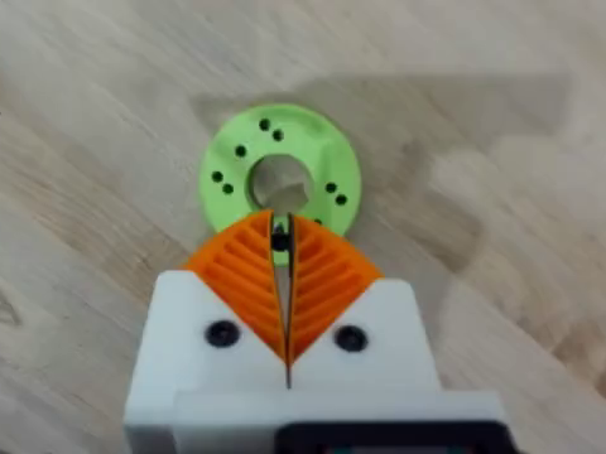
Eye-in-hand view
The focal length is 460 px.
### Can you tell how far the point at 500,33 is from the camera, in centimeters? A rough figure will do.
The camera is 26 centimeters from the point at 500,33.

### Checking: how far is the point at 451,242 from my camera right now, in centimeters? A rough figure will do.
Maybe 28 centimeters.

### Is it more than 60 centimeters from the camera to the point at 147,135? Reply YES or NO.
NO

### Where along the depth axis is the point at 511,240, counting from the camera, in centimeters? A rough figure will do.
I'd estimate 28 centimeters.

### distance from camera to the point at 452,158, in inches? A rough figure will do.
11 inches from the camera.

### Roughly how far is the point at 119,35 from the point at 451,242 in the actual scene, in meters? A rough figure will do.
I'd say 0.23 meters.

